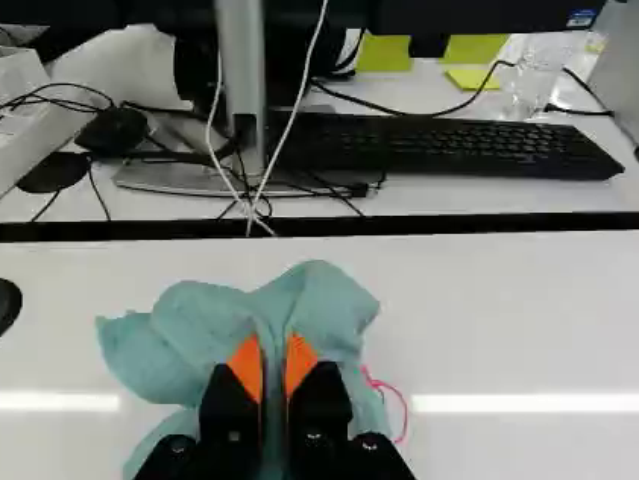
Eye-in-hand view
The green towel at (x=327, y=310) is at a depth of 20.1 centimeters.
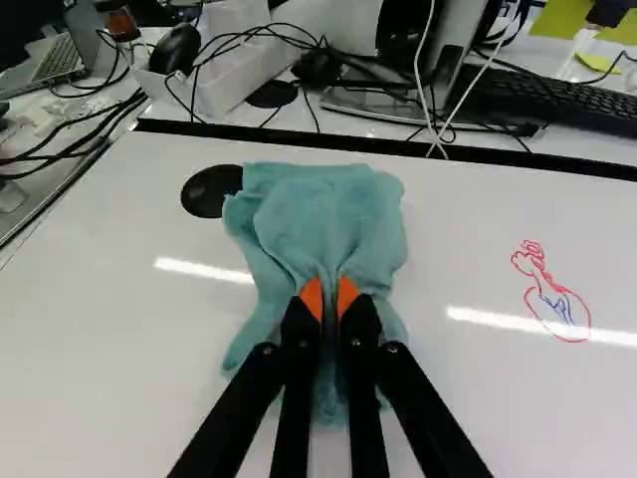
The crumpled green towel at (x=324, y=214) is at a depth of 24.4 centimeters.
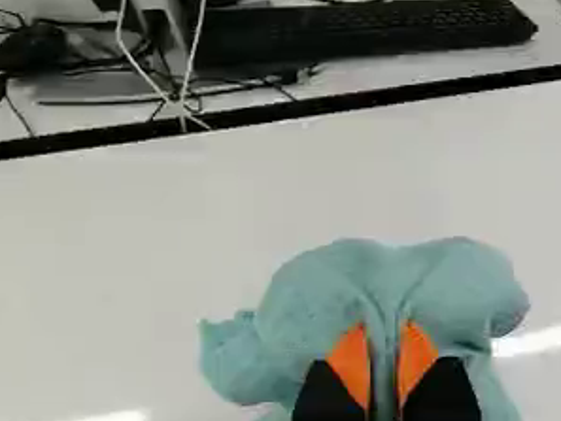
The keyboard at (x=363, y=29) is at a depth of 60.0 centimeters.
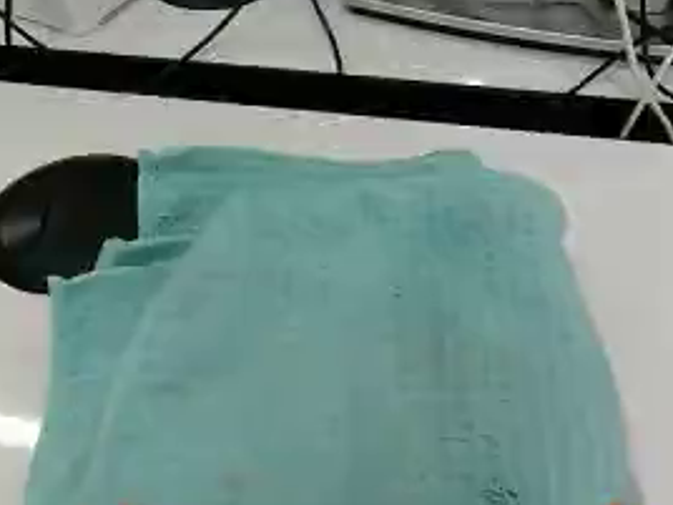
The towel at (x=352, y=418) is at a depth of 19.8 centimeters.
